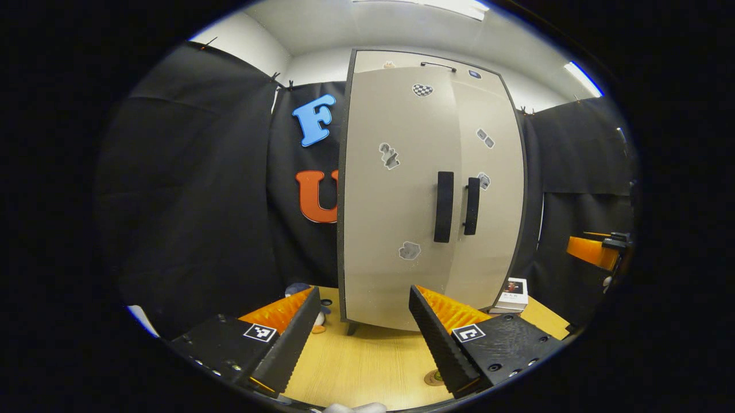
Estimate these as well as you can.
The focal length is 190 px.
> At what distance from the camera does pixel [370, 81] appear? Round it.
It's roughly 14 in from the lens.
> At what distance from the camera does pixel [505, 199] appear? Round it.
It's roughly 13 in from the lens.
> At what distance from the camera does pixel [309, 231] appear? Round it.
It's roughly 40 in from the lens.
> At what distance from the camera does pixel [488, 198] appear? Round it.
It's roughly 13 in from the lens.
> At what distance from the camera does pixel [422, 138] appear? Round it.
It's roughly 13 in from the lens.
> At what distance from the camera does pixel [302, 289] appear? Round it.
It's roughly 22 in from the lens.
